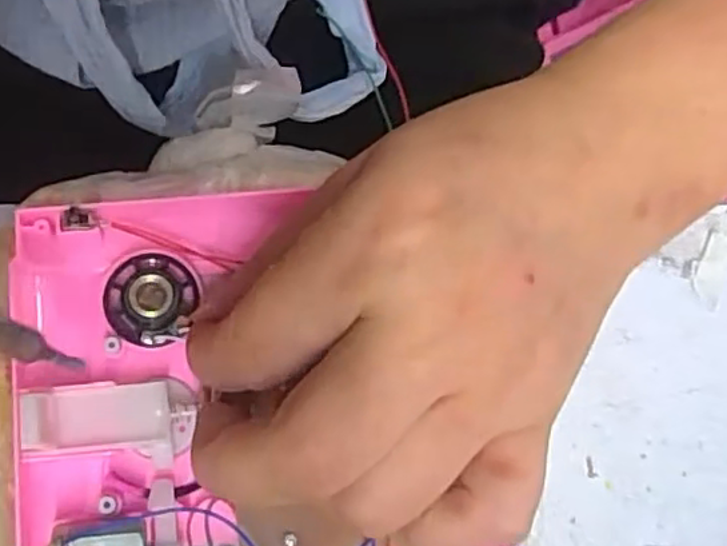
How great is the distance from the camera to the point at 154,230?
22.8 centimetres

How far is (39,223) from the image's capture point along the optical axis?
214 millimetres

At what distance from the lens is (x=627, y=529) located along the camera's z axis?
27.4cm

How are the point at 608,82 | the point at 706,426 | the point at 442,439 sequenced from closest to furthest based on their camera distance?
the point at 442,439
the point at 608,82
the point at 706,426

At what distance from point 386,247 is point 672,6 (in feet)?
0.365

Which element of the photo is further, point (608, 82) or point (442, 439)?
point (608, 82)

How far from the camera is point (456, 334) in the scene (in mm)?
169

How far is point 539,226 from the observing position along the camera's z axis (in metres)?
0.185

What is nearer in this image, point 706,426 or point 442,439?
point 442,439

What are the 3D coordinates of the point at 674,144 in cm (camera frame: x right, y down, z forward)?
(7.3, -3.1, 20.9)

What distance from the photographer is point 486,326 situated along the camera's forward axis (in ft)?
0.570

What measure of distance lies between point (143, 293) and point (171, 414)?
0.118 feet

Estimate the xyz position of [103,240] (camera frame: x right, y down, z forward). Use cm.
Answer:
(-7.9, -1.0, 22.3)

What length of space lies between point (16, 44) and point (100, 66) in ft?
0.193

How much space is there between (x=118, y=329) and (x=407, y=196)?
0.328 ft

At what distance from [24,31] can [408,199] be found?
199 millimetres

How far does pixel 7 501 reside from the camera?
0.194m

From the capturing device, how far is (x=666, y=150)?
0.209m

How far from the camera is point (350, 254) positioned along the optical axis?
0.557 feet

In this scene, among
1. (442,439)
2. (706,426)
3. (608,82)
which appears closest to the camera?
(442,439)

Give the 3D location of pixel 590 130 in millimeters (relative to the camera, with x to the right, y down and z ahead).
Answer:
(52, -34, 201)

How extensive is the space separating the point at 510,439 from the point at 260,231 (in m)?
0.101
